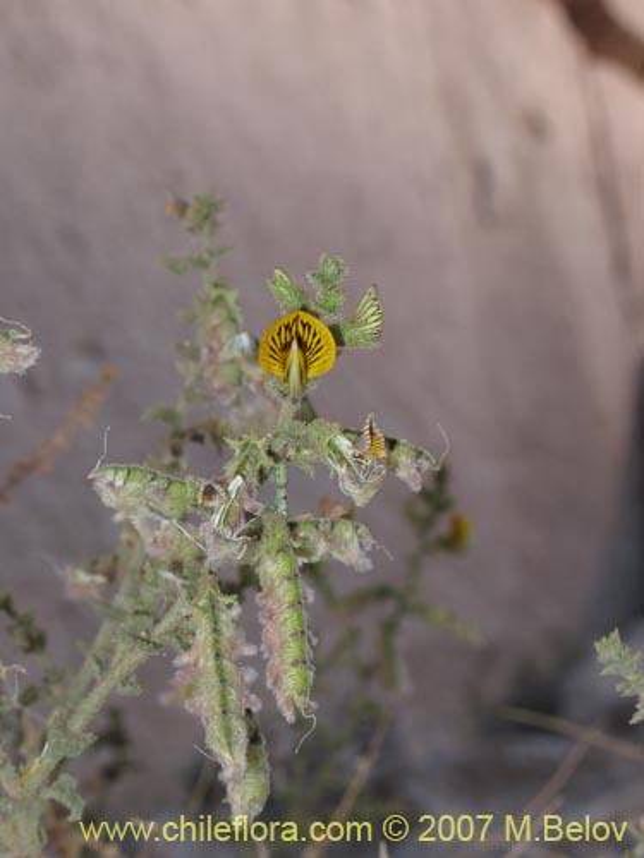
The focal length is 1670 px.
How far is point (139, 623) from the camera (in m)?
0.222
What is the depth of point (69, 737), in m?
0.223
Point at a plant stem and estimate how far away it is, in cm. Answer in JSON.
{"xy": [93, 702], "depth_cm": 22.3}
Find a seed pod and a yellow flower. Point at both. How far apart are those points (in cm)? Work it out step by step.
Seed pod: at (218, 687), depth ~ 19.9 cm
Yellow flower: at (297, 350), depth ~ 21.0 cm
Difference in the image plane ~ 4.2 cm
Depth difference = 21.0 - 19.9 = 1.1 cm
Total distance = sqrt(difference in the image plane**2 + depth difference**2) = sqrt(4.2**2 + 1.1**2) = 4.3 cm
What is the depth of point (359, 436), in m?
0.206
